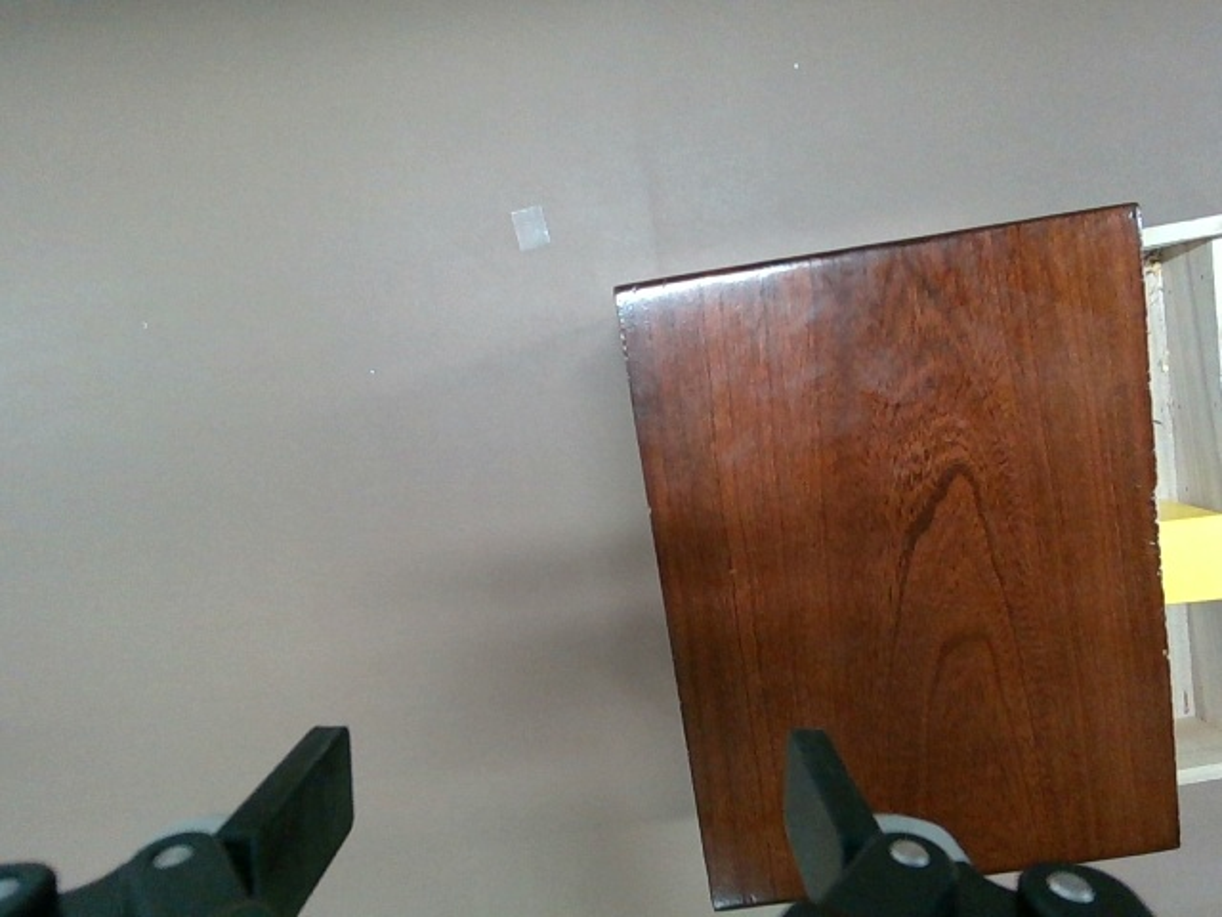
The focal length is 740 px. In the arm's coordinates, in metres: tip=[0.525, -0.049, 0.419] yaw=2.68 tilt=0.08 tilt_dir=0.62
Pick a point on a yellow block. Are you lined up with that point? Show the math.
Yellow block: at (1190, 530)
Going straight down, the gripper lands at: (624, 459)
Offset right in the picture ≈ 0.322 m
Offset up in the picture ≈ -0.022 m
Picture right, in the arm's axes = (cos(yaw), sin(yaw)) = (cos(2.68), sin(2.68)) = (-0.895, 0.445)
Picture up, in the arm's axes = (-sin(yaw), cos(yaw)) = (-0.445, -0.895)
Move = offset right * picture right + offset up * picture up = 0.322 * (-0.895, 0.445) + (-0.022) * (-0.445, -0.895) = (-0.278, 0.163) m
Target = tip + move = (0.525, -0.049) + (-0.278, 0.163) = (0.247, 0.114) m
Distance to move = sqrt((-0.278)^2 + 0.163^2) = 0.322 m
Lined up (within 0.02 m)? 0.322 >= 0.02, so no
